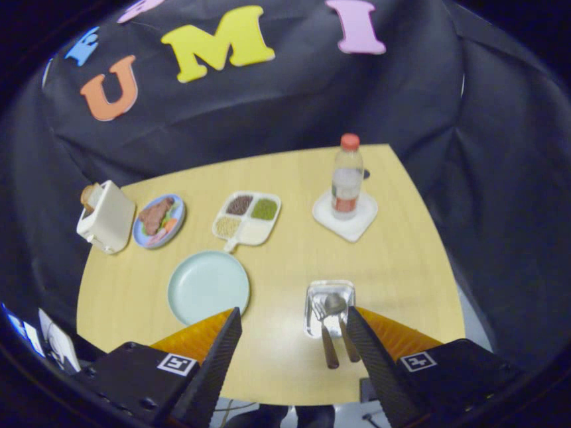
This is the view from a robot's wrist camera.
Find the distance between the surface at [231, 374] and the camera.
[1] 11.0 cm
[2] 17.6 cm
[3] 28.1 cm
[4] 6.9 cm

[3] 28.1 cm

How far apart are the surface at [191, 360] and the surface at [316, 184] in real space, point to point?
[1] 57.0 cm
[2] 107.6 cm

[1] 57.0 cm

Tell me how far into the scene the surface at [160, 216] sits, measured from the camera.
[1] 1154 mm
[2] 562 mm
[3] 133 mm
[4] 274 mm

[2] 562 mm

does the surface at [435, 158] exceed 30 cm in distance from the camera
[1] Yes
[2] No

[1] Yes

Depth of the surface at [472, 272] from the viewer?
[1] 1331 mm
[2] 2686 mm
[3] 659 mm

[3] 659 mm

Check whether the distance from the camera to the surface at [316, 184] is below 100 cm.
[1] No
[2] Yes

[2] Yes

